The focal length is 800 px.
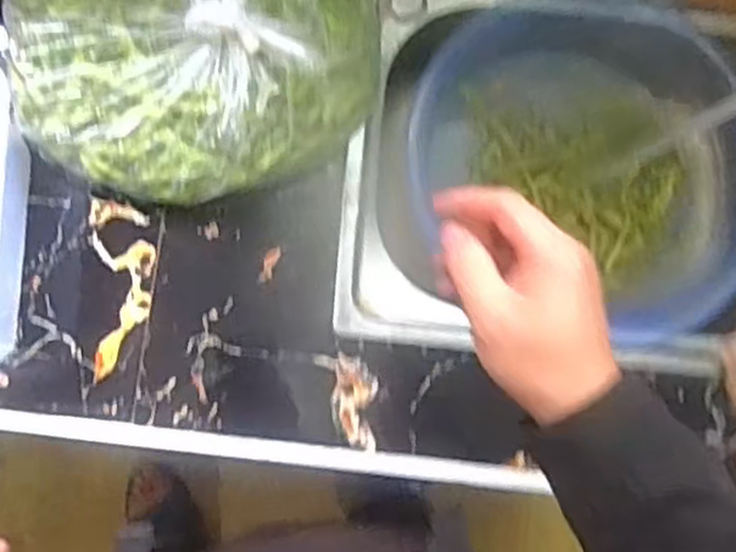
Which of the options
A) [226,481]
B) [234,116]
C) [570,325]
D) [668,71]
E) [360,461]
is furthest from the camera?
[226,481]

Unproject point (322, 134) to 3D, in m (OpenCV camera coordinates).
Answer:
(-0.037, -0.113, 0.630)

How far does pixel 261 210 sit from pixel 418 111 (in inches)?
6.31

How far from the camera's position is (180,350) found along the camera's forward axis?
0.654 metres

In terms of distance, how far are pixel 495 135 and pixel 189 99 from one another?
12.43 inches

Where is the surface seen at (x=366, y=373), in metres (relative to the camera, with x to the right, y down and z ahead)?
(-0.004, 0.080, 0.679)

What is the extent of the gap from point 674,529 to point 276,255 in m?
0.381

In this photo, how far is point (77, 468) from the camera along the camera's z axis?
131.8 centimetres

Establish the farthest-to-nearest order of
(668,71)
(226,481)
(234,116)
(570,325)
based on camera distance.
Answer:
(226,481), (668,71), (234,116), (570,325)

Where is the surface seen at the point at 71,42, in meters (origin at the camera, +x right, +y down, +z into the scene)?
(-0.232, -0.183, 0.594)

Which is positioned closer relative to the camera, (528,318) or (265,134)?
(528,318)

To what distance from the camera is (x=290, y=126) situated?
0.622 metres

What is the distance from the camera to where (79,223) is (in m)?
0.649

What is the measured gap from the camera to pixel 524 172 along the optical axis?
0.757m

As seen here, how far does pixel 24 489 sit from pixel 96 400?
0.763 metres

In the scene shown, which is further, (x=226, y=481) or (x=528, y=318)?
(x=226, y=481)

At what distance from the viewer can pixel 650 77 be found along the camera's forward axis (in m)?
0.765

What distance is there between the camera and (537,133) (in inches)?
30.79

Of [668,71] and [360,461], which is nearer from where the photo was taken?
[360,461]

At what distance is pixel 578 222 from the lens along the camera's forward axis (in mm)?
754

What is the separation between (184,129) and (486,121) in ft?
1.080

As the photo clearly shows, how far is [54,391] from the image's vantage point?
640 millimetres

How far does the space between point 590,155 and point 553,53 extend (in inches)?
4.12
